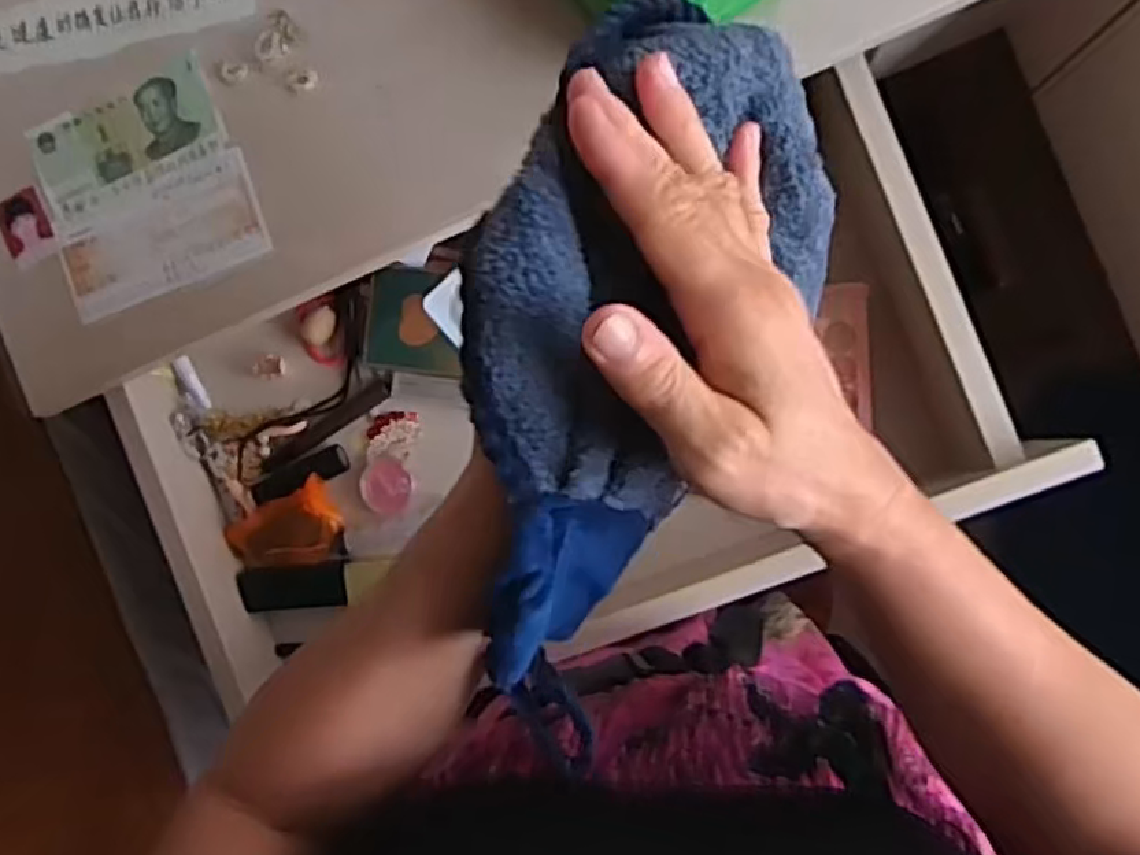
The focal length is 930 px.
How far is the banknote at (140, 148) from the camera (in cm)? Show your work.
Edges: (40, 190), (216, 107)
Real size ≈ 12.6 cm
Apparent size = √((216 − 40)² + (190 − 107)²) = 195 px
Depth = focal length × real size / apparent size = 930 × 12.6 / 195 = 60.1 cm
